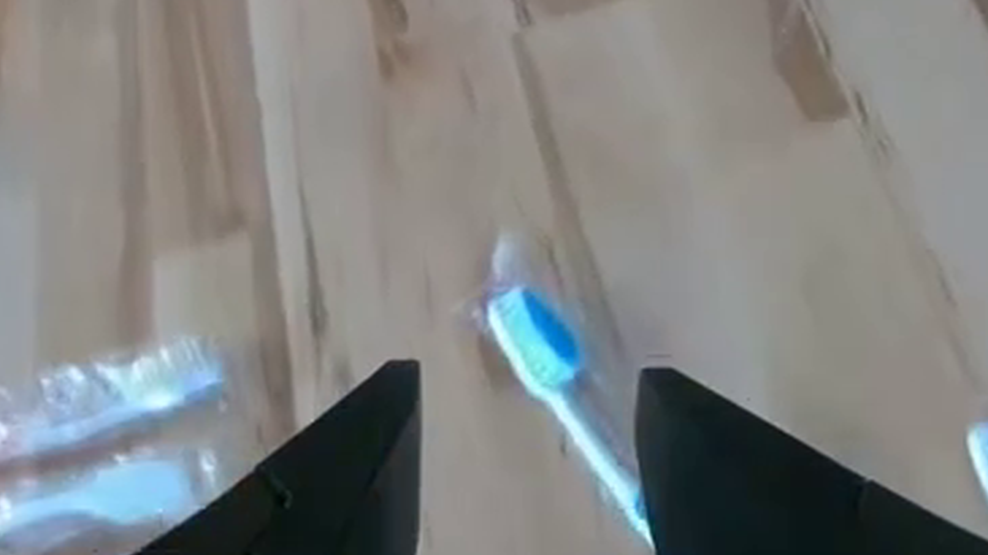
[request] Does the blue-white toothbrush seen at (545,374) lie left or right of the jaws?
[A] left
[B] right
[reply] [B]
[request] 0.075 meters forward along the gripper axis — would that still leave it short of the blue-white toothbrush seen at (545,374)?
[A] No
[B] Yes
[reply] [B]
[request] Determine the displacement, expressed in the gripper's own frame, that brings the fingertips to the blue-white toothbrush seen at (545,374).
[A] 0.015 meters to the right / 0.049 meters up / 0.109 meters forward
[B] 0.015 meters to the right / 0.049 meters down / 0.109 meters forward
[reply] [B]
